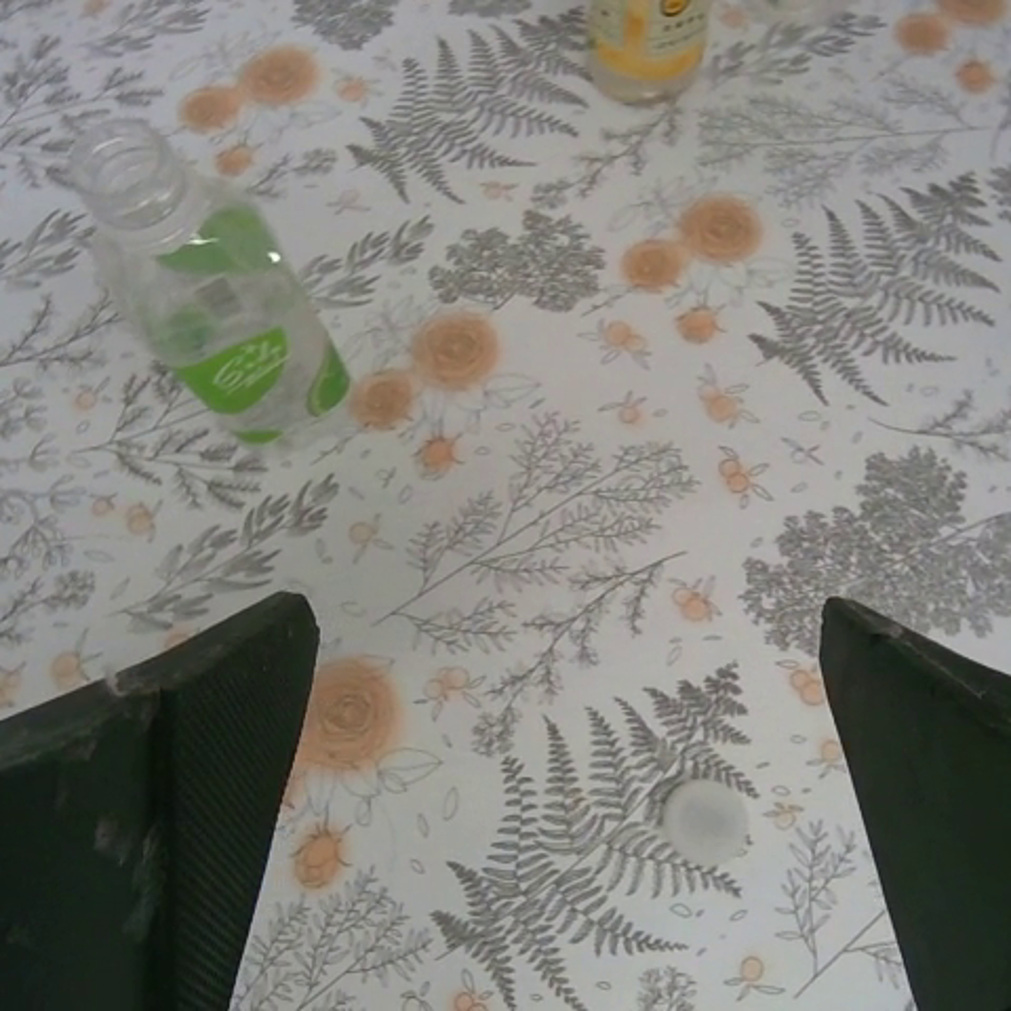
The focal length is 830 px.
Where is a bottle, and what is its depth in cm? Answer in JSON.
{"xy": [196, 274], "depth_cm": 26.6}
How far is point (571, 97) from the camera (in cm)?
43.9
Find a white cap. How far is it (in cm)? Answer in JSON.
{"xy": [702, 811], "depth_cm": 33.1}
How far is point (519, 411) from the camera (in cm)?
38.3
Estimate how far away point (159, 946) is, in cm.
9.2
